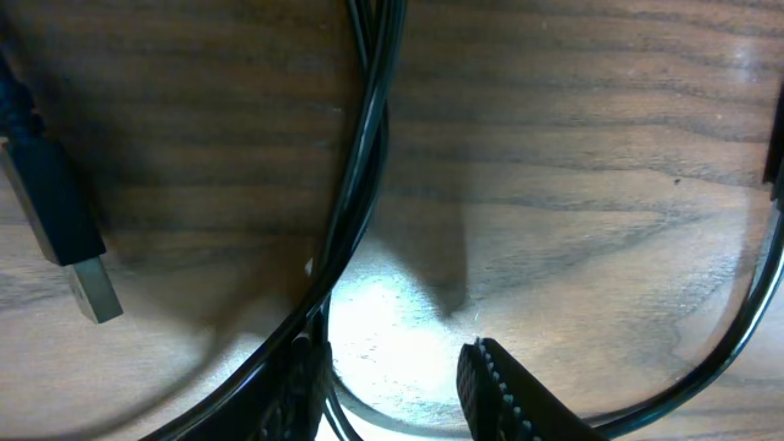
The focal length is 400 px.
Centering the claw on the black USB plug at pixel (33, 158) means moving it 6 centimeters to the left and 5 centimeters up.
The black USB plug at pixel (33, 158) is at a depth of 7 centimeters.
